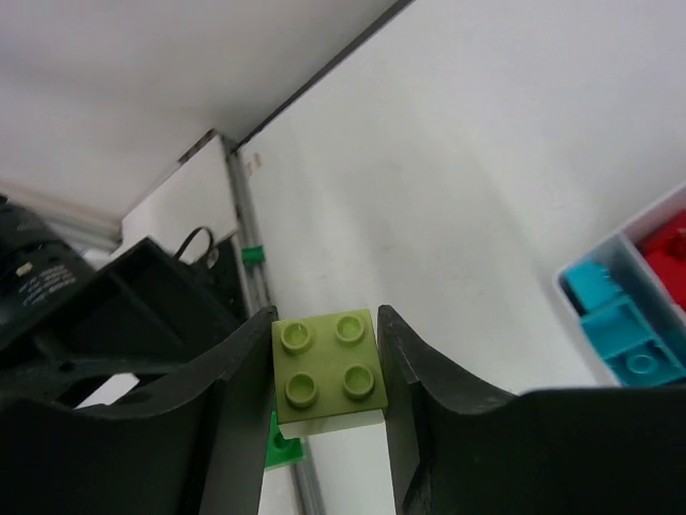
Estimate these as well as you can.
closest to lens, pixel (x=349, y=339) or pixel (x=405, y=441) ... Pixel (x=405, y=441).
pixel (x=576, y=307) depth from viewpoint ... 11.3 inches.
the yellow-green brick at (x=327, y=370) depth ... 4.9 inches.
pixel (x=371, y=59) rearward offset from pixel (x=159, y=365) ... 13.9 inches.
measured depth of pixel (x=455, y=348) ... 15.1 inches.
distance from camera to pixel (x=541, y=341) ... 13.6 inches.
